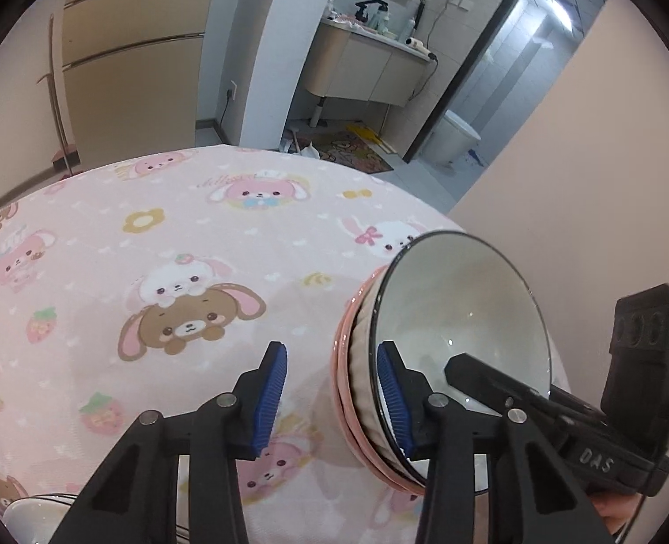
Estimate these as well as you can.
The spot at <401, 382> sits 8.7 cm from the camera.
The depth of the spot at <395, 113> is 177.8 cm.
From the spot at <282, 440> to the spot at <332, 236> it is 15.9 cm.
